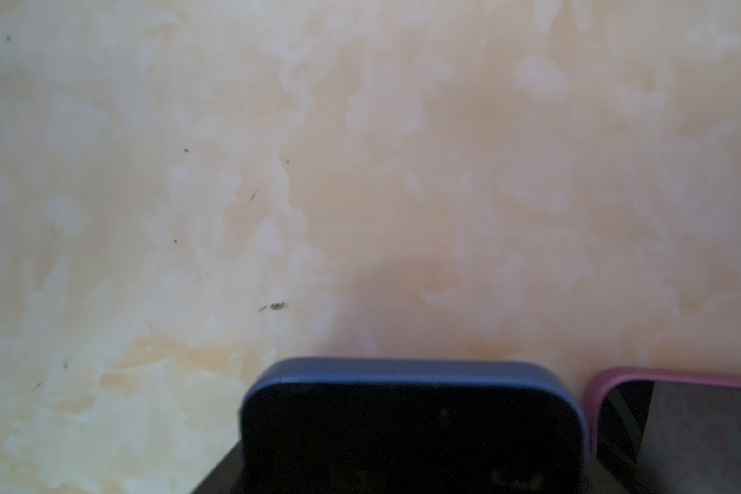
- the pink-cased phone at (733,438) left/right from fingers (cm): 9.0 to the right
